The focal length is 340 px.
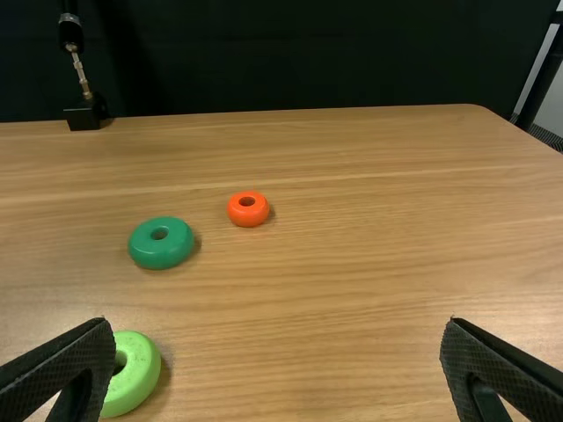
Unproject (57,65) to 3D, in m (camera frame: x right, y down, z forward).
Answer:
(-0.414, -0.280, 0.640)

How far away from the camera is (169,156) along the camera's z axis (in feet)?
1.537

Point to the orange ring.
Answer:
(248, 219)

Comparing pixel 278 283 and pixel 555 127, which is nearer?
pixel 278 283

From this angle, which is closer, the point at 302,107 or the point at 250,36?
the point at 250,36

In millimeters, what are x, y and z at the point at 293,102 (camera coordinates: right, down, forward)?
(37, -234, 724)

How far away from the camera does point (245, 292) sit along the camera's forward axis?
0.285 metres

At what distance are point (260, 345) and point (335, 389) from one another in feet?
0.192

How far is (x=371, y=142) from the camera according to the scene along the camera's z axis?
506 mm

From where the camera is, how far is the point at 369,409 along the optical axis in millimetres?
212

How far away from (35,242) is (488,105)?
2.885 ft

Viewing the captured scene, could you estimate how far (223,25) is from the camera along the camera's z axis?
2.064ft

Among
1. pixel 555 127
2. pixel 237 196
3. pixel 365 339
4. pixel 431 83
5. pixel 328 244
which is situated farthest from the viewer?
pixel 555 127

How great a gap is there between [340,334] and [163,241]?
170 mm

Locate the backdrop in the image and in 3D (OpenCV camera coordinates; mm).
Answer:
(308,61), at (65, -301, 678)

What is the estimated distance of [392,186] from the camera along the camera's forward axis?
412 mm

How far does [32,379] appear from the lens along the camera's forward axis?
0.216 ft

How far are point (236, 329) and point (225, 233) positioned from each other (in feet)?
0.366

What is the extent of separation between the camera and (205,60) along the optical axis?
660 millimetres
